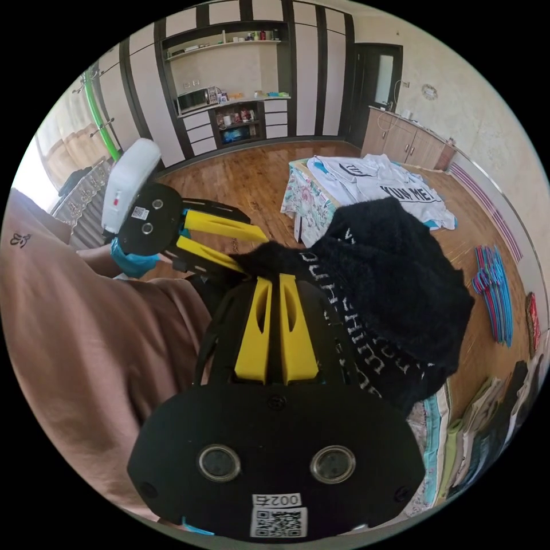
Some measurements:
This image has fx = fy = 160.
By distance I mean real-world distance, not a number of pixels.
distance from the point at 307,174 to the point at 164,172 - 3177 millimetres
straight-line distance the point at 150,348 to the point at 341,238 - 539 millimetres
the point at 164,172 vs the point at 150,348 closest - The point at 150,348
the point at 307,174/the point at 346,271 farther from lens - The point at 307,174
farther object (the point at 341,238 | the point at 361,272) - The point at 341,238
